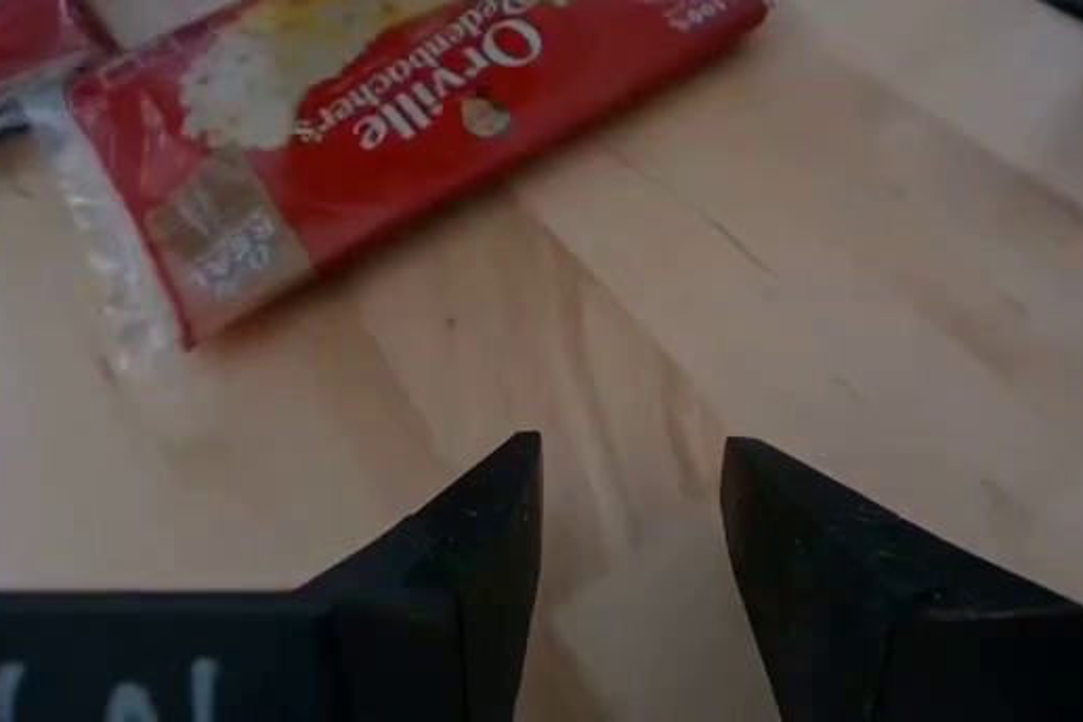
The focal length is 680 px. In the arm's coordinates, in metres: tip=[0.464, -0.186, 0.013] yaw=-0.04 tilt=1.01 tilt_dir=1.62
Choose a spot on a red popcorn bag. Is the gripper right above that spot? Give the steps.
Red popcorn bag: at (378, 114)
Where the gripper would land: (648, 501)
Error right in the image ≈ -0.058 m
Error up in the image ≈ 0.092 m
Image right, in the arm's axes = (cos(yaw), sin(yaw)) = (cos(-0.04), sin(-0.04)) = (0.999, -0.040)
Image up, in the arm's axes = (-sin(yaw), cos(yaw)) = (0.040, 0.999)
Move = error right * image right + error up * image up = -0.058 * (0.999, -0.040) + 0.092 * (0.040, 0.999) = (-0.054, 0.094) m
Goal = tip + move = (0.464, -0.186) + (-0.054, 0.094) = (0.410, -0.092) m
Length of the move = sqrt((-0.054)^2 + 0.094^2) = 0.108 m
Lined up (within 0.02 m)? 0.108 >= 0.02, so no
